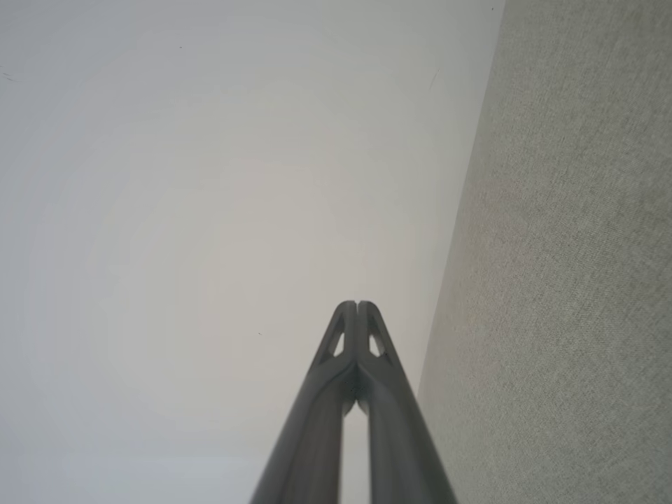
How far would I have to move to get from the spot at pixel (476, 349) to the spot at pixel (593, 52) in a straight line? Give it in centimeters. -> A straight line from the spot at pixel (476, 349) to the spot at pixel (593, 52) would be 24.0 centimeters long.
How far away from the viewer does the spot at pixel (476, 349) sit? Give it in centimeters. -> The estimated depth of the spot at pixel (476, 349) from the camera is 30.9 centimeters.
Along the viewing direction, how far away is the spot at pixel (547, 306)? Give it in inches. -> Along the camera's viewing axis, the spot at pixel (547, 306) is 7.9 inches out.
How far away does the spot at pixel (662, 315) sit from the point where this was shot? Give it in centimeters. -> The spot at pixel (662, 315) appears at a camera distance of 12.5 centimeters.
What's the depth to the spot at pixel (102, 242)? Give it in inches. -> The depth of the spot at pixel (102, 242) is 21.1 inches.
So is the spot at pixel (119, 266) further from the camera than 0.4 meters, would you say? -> yes
